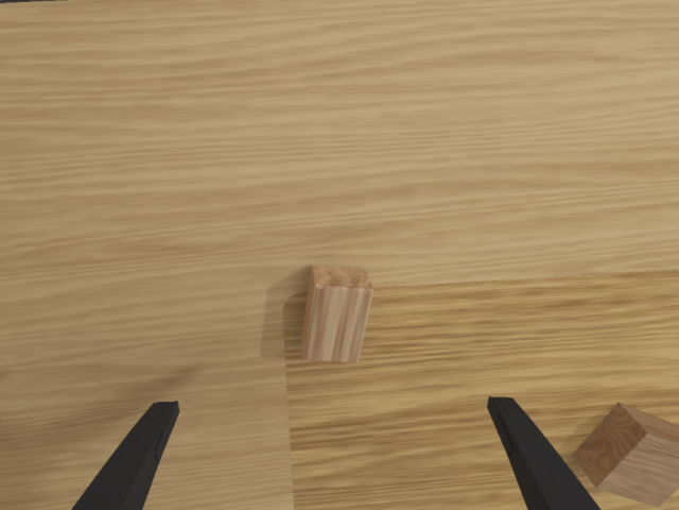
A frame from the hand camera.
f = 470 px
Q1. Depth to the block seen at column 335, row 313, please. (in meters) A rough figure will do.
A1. Around 0.23m

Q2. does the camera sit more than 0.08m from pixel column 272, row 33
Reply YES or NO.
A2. YES

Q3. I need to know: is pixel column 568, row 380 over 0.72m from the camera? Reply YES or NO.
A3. NO

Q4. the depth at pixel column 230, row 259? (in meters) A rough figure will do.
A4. Around 0.23m

